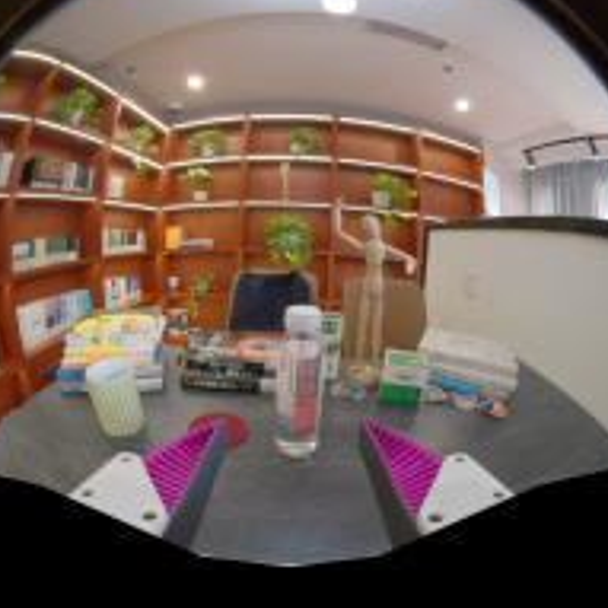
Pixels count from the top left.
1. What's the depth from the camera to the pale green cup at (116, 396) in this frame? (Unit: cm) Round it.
30 centimeters
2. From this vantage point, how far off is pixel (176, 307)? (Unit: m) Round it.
2.72 meters
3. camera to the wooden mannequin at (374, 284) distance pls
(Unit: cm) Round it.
51 centimeters
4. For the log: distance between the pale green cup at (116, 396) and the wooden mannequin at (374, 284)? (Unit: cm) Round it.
47 centimeters
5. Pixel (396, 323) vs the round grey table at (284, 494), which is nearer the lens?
The round grey table at (284, 494)
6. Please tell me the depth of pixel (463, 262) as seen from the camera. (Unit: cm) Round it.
100 centimeters
